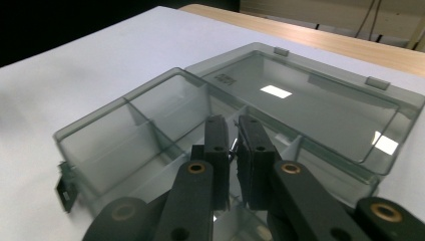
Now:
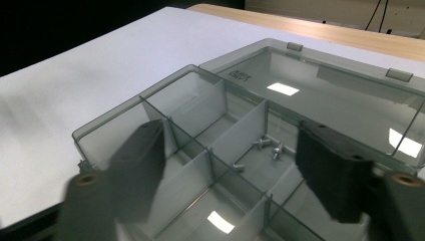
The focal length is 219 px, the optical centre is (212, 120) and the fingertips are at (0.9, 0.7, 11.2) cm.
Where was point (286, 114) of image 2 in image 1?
[266, 121]
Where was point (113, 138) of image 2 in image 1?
[97, 138]
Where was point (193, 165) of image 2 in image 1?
[172, 167]
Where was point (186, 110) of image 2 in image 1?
[169, 114]
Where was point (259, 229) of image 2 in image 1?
[233, 231]
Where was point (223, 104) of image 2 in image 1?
[206, 108]
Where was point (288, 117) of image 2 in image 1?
[267, 124]
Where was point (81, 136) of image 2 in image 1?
[63, 136]
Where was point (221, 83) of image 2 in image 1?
[204, 87]
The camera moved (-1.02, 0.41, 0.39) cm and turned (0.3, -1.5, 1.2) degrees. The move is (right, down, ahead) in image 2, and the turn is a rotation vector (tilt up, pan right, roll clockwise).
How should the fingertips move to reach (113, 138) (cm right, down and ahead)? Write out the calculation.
In image 1: (97, 138)
Lens distortion: small
With the camera's turn undone = (97, 138) rotated by (-0.3, 1.5, -1.2) degrees = (105, 141)
Disparity in x = 105 - 113 = -8 px, too small to triangulate
Depth ≈ 19.3 cm
Right of the camera = (x - centre x) × depth / focal length = (113 - 212) × 19.3 / 219 = -8.7 cm
Down from the camera = (y - centre y) × depth / focal length = (138 - 120) × 19.3 / 219 = 1.6 cm
Offset = (right, down, depth) - fingertips = (-8.7, 1.6, 19.3) - (0.9, 0.7, 11.2) = (-9.6, 0.9, 8.1) cm
Between the fingers? no
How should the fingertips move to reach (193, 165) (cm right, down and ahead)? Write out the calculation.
In image 1: (172, 167)
Lens distortion: small
With the camera's turn undone = (172, 167) rotated by (-0.3, 1.5, -1.2) degrees = (179, 169)
Disparity in x = 179 - 193 = -14 px
Pixels from centre = 179 - 212 = -33 px
Depth = (focal length × move right - pixels from centre × move ahead) / disparity = (219 × (-1.02) - (-33) × 0.39) / (-14) = (-223.38 - (-12.87)) / (-14) = -210.51 / (-14) = 15.0 cm
Right of the camera = (x - centre x) × depth / focal length = (193 - 212) × 15.0 / 219 = -1.3 cm
Down from the camera = (y - centre y) × depth / focal length = (165 - 120) × 15.0 / 219 = 3.1 cm
Offset = (right, down, depth) - fingertips = (-1.3, 3.1, 15.0) - (0.9, 0.7, 11.2) = (-2.2, 2.4, 3.8) cm
Between the fingers? no
